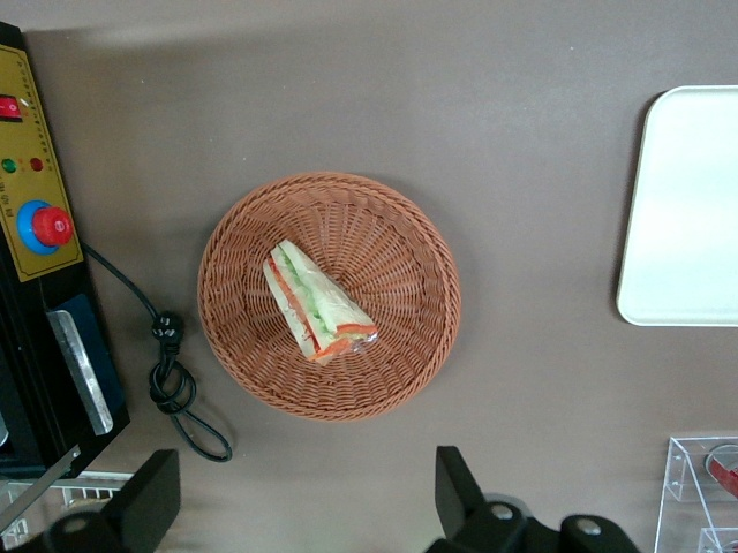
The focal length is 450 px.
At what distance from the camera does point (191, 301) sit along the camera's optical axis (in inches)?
22.18

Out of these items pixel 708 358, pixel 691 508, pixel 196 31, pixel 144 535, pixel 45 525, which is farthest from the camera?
pixel 45 525

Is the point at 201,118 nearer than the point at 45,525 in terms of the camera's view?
Yes

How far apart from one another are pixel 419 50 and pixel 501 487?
0.567 meters

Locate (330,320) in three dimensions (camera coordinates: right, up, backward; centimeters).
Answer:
(-4.1, -3.8, -43.8)

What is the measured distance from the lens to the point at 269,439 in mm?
616

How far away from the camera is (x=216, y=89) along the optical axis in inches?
19.35

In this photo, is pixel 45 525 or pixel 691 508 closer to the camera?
pixel 691 508

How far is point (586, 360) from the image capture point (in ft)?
1.831

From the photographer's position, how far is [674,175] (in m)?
0.490

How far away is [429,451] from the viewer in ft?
1.992

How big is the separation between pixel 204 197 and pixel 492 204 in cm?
33.6

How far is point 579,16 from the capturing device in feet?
1.490

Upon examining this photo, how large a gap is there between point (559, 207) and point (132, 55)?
0.505m

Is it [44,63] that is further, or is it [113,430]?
[113,430]

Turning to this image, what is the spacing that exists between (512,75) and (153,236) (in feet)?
1.481

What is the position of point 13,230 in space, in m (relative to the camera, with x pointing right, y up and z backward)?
(-0.349, 0.050, -0.433)

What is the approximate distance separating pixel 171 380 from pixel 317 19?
0.477m

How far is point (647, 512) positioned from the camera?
24.28 inches

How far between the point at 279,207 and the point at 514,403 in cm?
38.5

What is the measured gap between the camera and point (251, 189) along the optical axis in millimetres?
521

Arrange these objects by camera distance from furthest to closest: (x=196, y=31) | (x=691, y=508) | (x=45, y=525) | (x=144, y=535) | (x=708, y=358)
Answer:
(x=45, y=525)
(x=691, y=508)
(x=708, y=358)
(x=196, y=31)
(x=144, y=535)

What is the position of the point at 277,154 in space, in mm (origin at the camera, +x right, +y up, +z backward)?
(-108, 145, -508)
